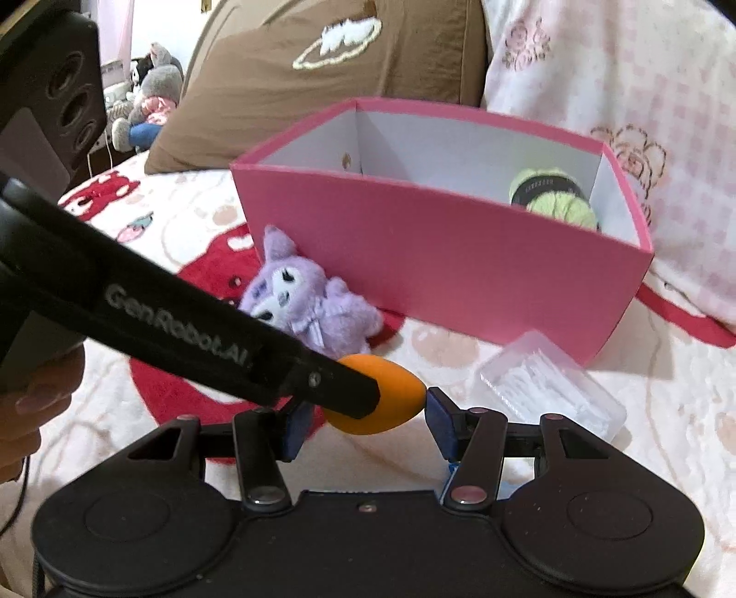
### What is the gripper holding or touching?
The gripper is holding a smooth, orange, egg-shaped object between its fingertips.

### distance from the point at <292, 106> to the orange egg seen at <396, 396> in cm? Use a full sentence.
The real-world distance between the point at <292, 106> and the orange egg seen at <396, 396> is approximately 44.7 cm.

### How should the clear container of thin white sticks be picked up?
Keep it level and grip gently

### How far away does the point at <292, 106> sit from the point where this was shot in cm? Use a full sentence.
Relative to the camera, the point at <292, 106> sits at a depth of 41.1 cm.

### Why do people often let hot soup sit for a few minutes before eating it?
They let it cool so that it doesn't burn their mouth.

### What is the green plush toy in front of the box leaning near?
The plush toy in front of the box is purple, not green, and it sits close to the box's pink side.

